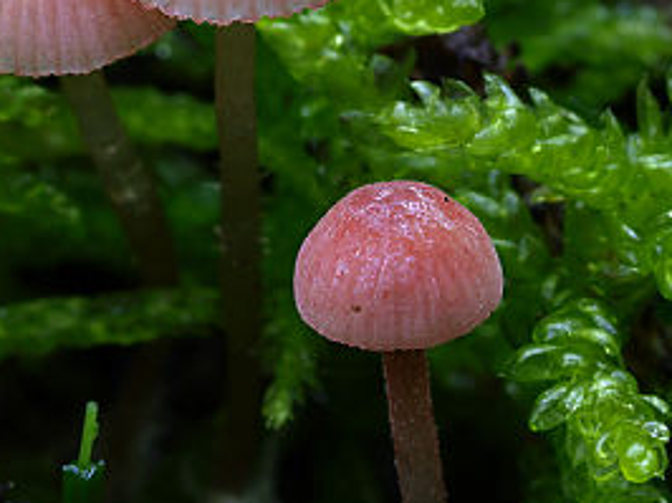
the slender stem at (238, 251) long side ... 1.8 centimeters.
